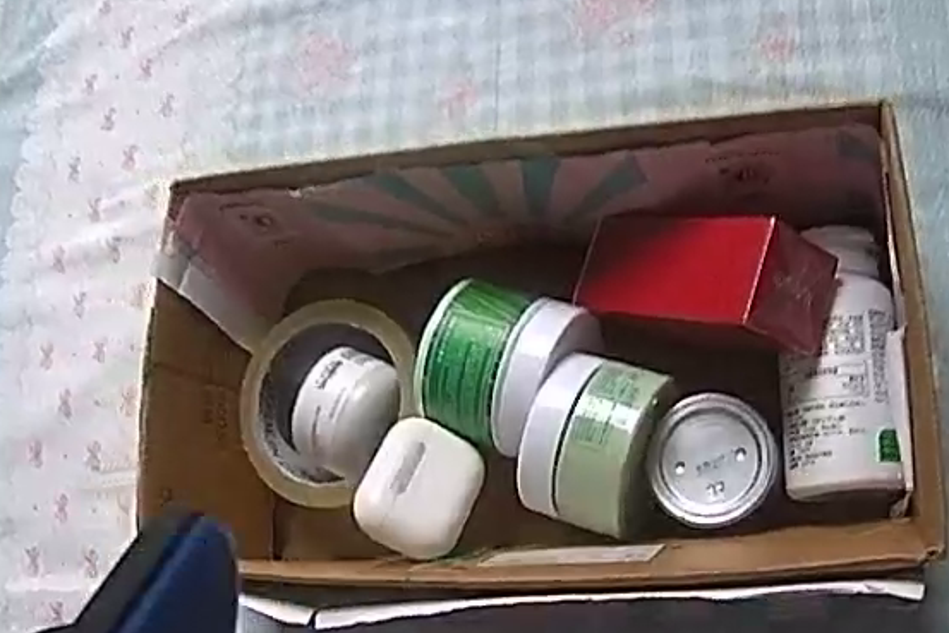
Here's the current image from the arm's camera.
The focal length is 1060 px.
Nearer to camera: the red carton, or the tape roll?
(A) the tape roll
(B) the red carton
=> (B)
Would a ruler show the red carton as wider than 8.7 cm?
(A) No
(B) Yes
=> (A)
